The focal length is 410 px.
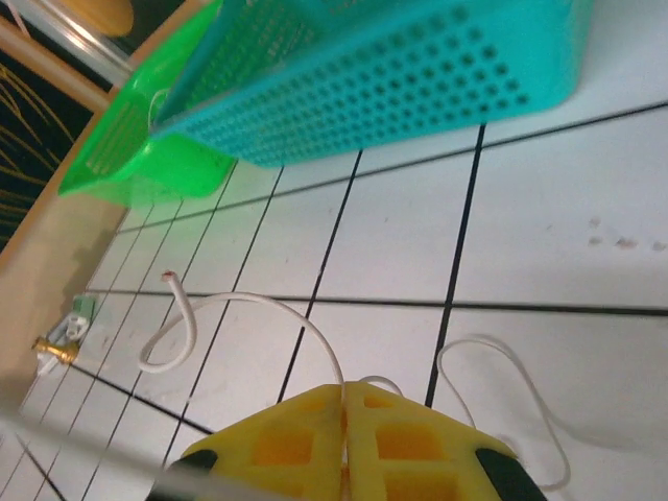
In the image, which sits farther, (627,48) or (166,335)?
(166,335)

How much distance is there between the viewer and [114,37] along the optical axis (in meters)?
0.692

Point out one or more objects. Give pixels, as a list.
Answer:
- thin white cable (258, 299)

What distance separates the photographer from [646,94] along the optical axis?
0.629 feet

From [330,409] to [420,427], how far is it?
0.017m

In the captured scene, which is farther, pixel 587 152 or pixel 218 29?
pixel 218 29

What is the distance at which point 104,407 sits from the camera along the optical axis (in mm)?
400

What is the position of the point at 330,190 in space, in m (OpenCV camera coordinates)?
(-0.003, -0.050, 0.324)

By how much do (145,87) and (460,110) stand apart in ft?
2.056

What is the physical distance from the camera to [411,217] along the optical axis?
25.3cm

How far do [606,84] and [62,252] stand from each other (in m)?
0.752

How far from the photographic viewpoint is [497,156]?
0.232 meters

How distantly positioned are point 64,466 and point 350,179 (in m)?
0.387

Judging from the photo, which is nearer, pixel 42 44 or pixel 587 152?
pixel 587 152

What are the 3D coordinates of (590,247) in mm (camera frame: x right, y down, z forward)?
(110, -3, 176)

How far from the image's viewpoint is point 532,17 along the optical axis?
6.43 inches

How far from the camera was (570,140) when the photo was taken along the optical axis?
206 millimetres

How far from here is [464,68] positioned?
0.198 metres
